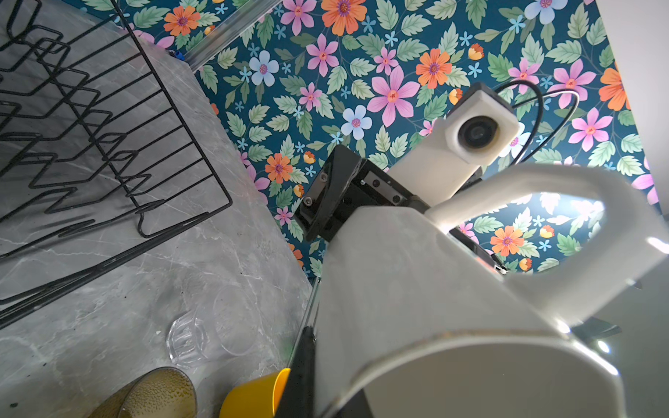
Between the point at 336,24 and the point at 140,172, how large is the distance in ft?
1.913

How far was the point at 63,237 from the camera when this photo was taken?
0.257 m

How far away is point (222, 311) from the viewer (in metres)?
0.415

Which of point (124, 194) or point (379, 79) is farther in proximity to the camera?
point (379, 79)

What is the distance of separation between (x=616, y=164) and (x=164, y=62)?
45.49 inches

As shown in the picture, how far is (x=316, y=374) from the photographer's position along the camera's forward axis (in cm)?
7.0

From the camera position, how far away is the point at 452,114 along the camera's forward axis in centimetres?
16.1

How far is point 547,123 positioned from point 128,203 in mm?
928

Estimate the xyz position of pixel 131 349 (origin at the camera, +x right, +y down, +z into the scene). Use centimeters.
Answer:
(-23.3, 15.1, 27.3)

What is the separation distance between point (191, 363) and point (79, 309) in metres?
0.147

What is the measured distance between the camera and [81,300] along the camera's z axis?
25.0 centimetres

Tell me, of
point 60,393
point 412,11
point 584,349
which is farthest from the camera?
point 412,11

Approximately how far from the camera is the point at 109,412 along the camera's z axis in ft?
0.620

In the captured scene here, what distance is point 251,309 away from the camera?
48.4 cm

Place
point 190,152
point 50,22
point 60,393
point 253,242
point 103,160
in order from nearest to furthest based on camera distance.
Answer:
1. point 60,393
2. point 103,160
3. point 50,22
4. point 190,152
5. point 253,242

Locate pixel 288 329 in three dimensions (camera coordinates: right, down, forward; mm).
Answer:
(-108, 264, 572)

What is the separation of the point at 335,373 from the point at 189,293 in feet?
1.285

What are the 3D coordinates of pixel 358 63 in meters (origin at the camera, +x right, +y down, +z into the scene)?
(0.064, -0.371, 0.674)

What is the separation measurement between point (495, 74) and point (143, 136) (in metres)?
0.807

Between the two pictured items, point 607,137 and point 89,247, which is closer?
point 89,247

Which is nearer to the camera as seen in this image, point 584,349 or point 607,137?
point 584,349

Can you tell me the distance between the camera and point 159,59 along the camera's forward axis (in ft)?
1.817

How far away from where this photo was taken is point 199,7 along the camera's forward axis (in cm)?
57.1
